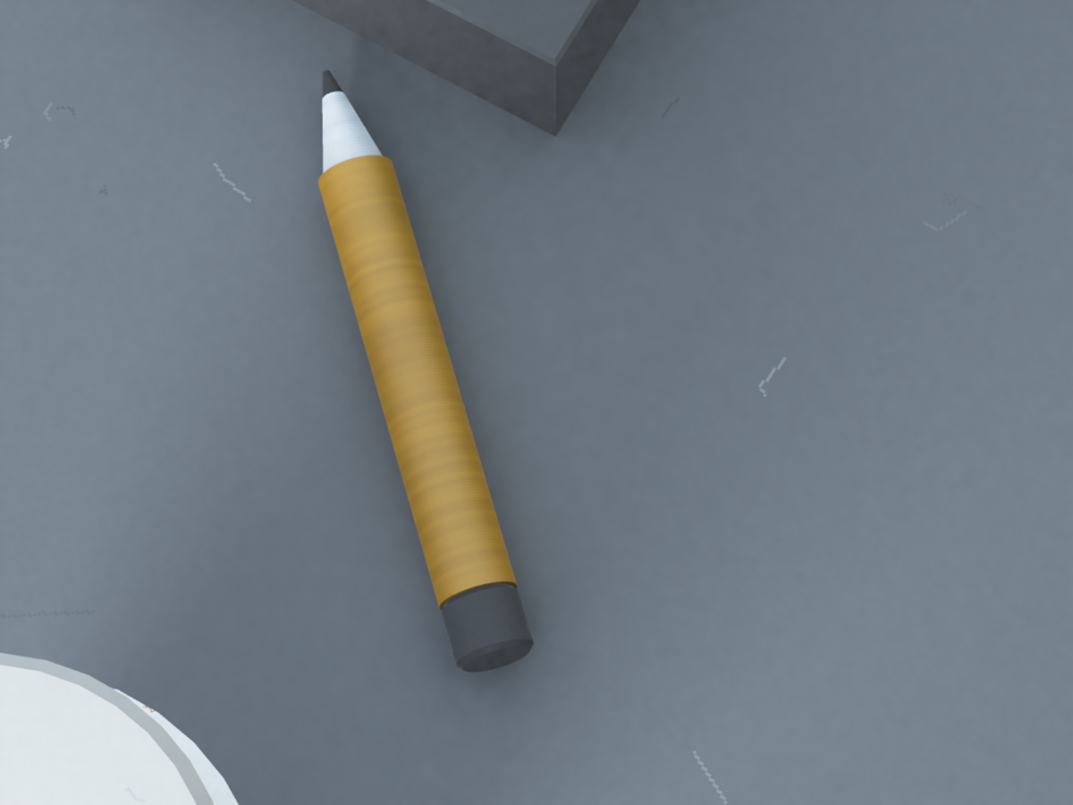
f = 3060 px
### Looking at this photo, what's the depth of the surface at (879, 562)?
0.544 metres or so.

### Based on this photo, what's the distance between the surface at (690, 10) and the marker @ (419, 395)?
About 0.098 metres apart.

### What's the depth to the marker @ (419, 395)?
I'd say 0.540 metres.

